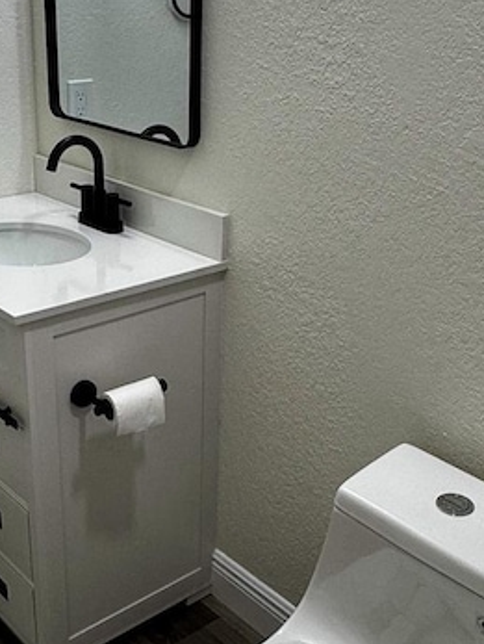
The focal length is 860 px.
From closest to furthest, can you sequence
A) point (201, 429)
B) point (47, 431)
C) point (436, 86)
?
point (436, 86) → point (47, 431) → point (201, 429)

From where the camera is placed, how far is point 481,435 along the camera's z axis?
1436 millimetres

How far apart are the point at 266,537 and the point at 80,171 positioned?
97 cm

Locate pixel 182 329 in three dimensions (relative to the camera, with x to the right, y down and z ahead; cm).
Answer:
(-12, 1, 178)

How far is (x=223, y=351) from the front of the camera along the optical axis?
1.88 meters

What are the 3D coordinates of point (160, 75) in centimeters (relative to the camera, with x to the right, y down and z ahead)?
(-17, -52, 180)

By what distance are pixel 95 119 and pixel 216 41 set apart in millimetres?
427

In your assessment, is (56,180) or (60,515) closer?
(60,515)

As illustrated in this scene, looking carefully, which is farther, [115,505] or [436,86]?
[115,505]

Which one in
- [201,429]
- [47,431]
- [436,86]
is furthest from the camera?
[201,429]

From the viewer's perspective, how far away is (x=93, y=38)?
1943 mm

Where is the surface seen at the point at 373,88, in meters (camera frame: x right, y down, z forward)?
(0.22, -0.39, 1.44)

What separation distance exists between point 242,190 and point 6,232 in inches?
25.5

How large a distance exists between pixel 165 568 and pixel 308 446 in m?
0.49

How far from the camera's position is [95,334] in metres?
1.62

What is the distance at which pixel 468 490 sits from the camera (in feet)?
4.53

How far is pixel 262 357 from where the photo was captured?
1.79 metres

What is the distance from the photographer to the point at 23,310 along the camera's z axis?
1488mm

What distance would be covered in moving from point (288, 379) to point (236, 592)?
0.59 m

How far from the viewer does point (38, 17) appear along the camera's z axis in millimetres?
2087

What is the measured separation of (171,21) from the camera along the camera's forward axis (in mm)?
1744

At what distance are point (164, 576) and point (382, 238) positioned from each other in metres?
0.96

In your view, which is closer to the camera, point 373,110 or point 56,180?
point 373,110
